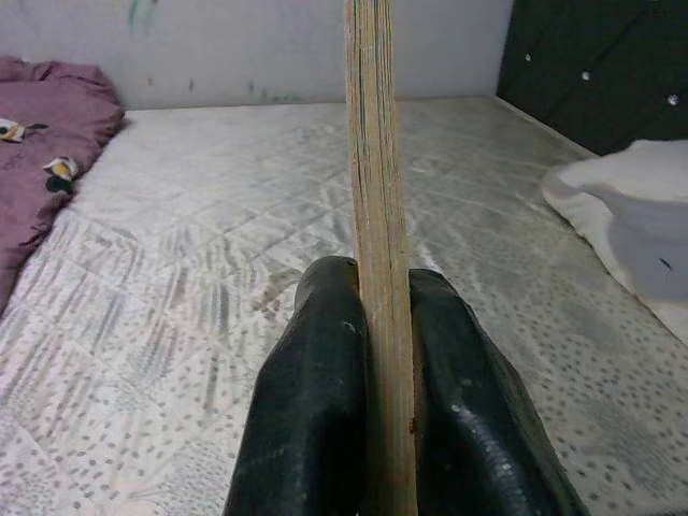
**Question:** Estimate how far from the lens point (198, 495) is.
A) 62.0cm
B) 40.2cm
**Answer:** B

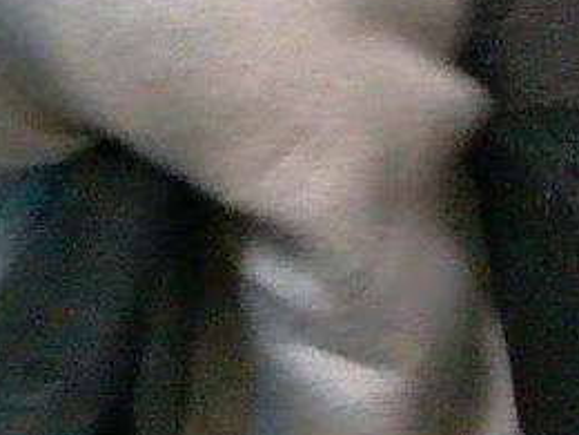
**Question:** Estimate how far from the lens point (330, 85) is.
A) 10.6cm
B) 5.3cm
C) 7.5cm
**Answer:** C

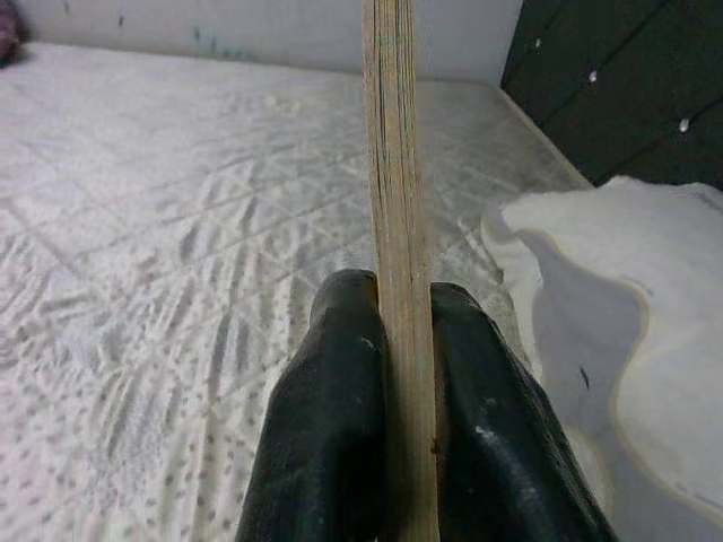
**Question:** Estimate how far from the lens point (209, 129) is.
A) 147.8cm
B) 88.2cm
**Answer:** B

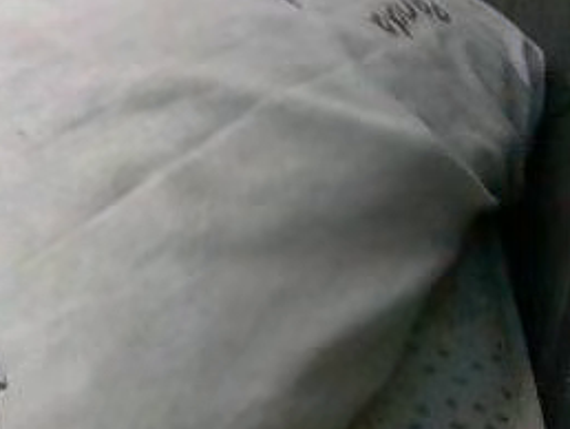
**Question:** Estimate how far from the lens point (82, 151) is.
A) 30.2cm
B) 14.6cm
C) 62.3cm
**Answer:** A

